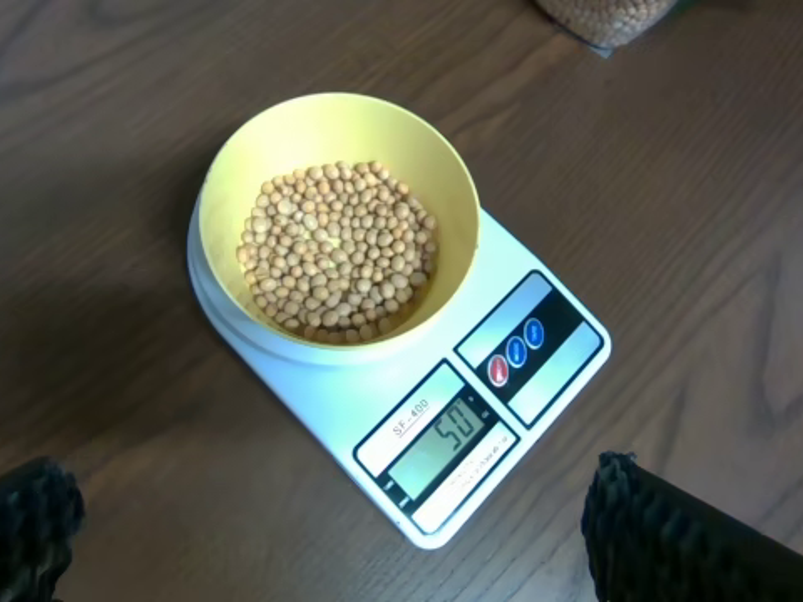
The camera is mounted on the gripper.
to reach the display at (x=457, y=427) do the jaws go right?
Yes.
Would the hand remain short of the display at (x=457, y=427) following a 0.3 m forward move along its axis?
No.
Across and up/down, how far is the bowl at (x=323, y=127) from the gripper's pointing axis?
Left by 7 mm and up by 32 mm.
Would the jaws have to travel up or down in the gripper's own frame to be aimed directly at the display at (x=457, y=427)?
Down.
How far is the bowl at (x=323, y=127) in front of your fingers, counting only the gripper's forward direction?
208 mm.
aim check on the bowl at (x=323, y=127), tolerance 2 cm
No.
